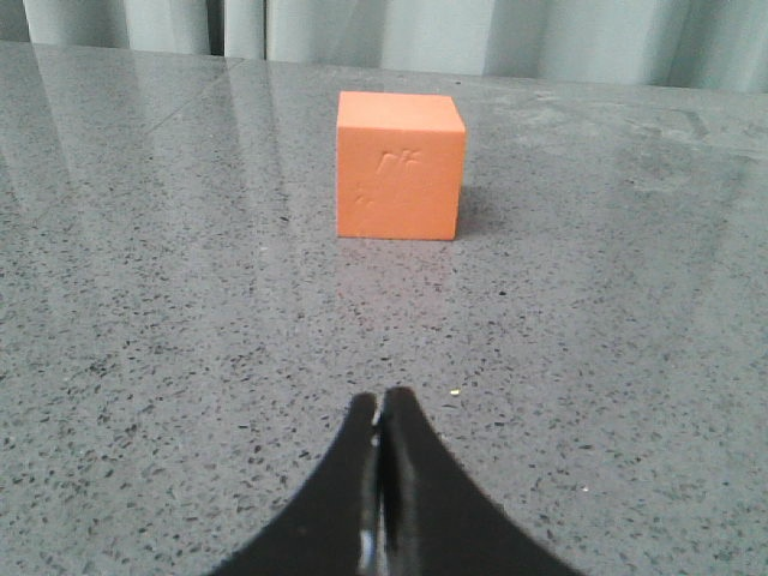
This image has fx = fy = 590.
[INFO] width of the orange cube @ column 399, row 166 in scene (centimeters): 6.1
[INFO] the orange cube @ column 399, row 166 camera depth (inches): 11.2
